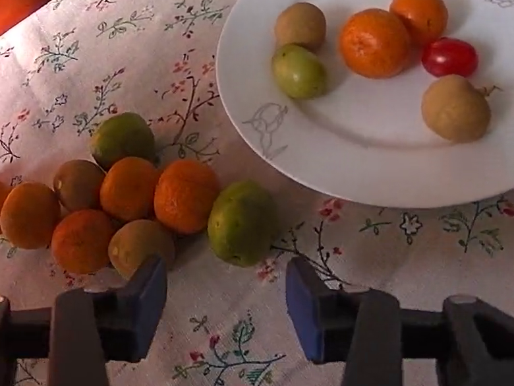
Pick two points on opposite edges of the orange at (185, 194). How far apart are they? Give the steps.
True span ≈ 3.1 cm
Edge pixels: (172, 230), (198, 161)
Span in the image = √((198 − 172)² + (230 − 161)²) = 74 px
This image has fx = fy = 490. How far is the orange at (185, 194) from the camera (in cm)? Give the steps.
Distance = focal length × true span ÷ span in the image = 490 × 3.1 ÷ 74 = 20.5 cm
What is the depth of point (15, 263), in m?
0.240
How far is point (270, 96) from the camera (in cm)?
23.3
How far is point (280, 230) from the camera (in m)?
0.205
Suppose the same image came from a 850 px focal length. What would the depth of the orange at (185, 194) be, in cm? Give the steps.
Distance = focal length × true span ÷ span in the image = 850 × 3.1 ÷ 74 = 35.6 cm
